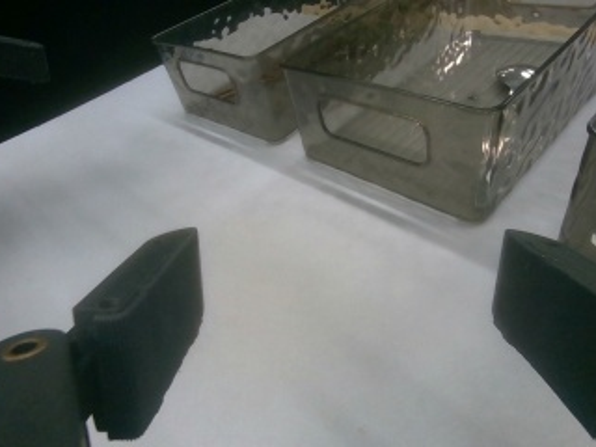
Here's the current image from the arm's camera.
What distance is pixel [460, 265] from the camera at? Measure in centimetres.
Somewhere near 21.8 cm.

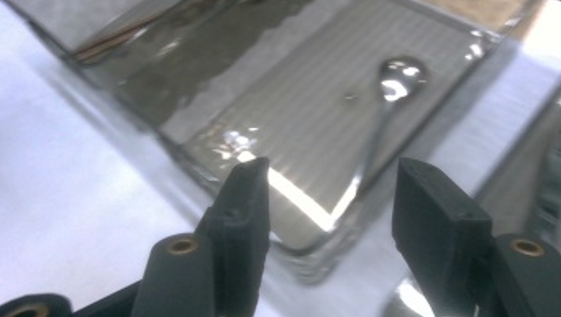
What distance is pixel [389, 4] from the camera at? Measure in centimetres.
Somewhere near 32.7 cm.

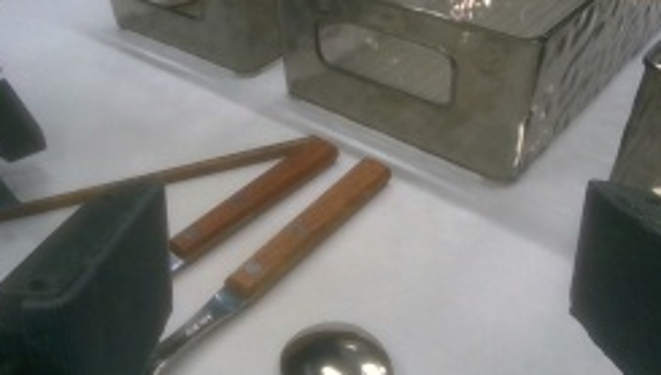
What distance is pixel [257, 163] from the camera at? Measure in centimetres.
Somewhere near 30.7 cm.

